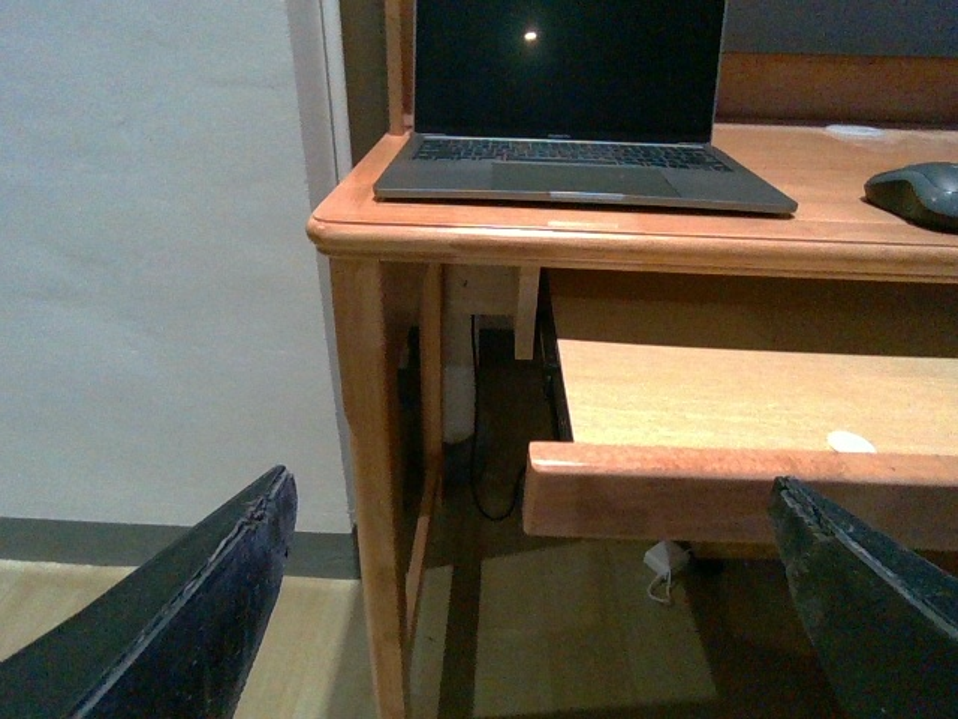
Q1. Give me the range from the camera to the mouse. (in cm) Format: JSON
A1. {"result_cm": 40.3}

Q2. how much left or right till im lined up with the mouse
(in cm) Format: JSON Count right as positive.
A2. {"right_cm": 29.3}

